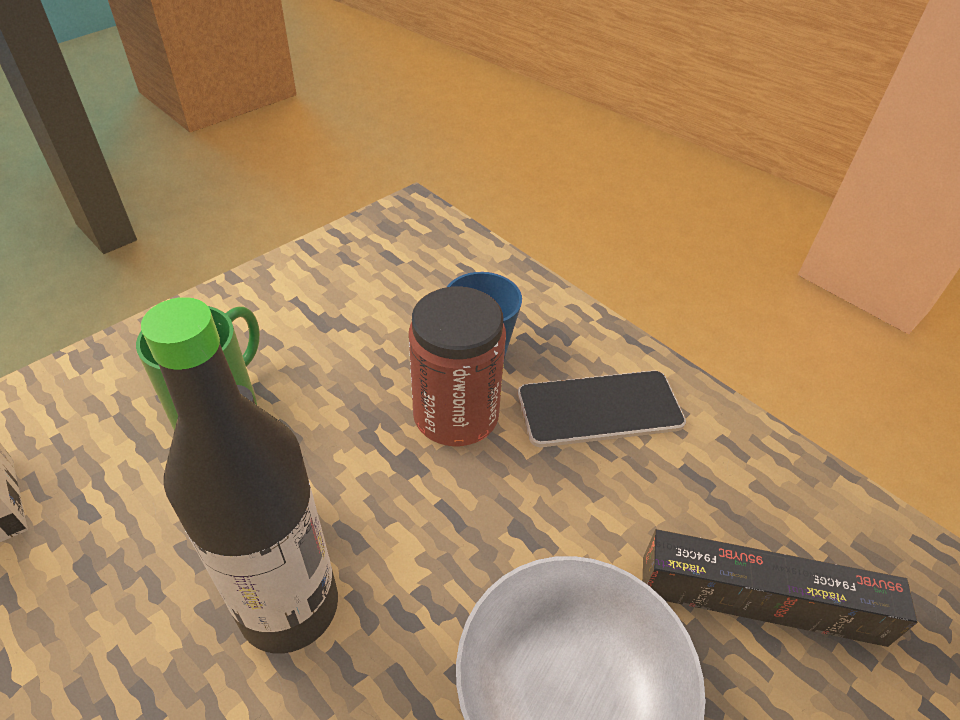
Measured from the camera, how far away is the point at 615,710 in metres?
0.484

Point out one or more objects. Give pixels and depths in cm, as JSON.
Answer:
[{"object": "phone", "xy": [599, 408], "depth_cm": 66.5}, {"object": "box", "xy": [779, 588], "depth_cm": 50.5}]

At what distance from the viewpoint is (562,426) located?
0.648 meters

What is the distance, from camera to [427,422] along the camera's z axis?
619 millimetres

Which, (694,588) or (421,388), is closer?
(694,588)

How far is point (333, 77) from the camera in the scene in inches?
120.15

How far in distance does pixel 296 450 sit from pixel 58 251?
2.190m

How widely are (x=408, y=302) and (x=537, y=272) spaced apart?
0.158m

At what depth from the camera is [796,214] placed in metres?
2.456

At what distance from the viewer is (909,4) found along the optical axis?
2.066 metres

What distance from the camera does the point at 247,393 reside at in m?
0.488

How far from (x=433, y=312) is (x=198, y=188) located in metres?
2.172

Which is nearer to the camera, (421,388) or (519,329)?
(421,388)

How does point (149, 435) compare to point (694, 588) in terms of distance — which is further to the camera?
point (149, 435)

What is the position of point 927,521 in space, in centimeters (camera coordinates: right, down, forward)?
(38.9, 14.0, 60.2)

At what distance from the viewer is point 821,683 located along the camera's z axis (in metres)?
0.505

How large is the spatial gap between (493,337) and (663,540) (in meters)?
0.204

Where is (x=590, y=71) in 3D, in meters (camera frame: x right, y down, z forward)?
(0.462, -1.205, 2.893)
